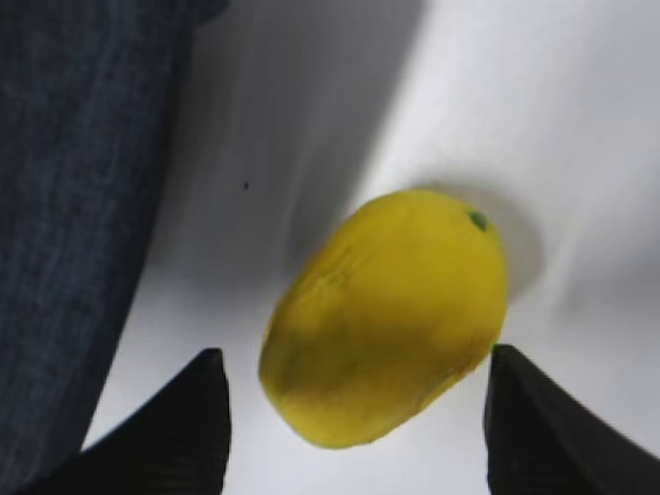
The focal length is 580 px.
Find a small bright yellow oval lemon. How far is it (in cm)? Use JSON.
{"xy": [392, 315], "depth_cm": 12.0}
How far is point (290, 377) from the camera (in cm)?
13.1
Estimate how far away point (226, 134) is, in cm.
17.2
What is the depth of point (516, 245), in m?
0.147
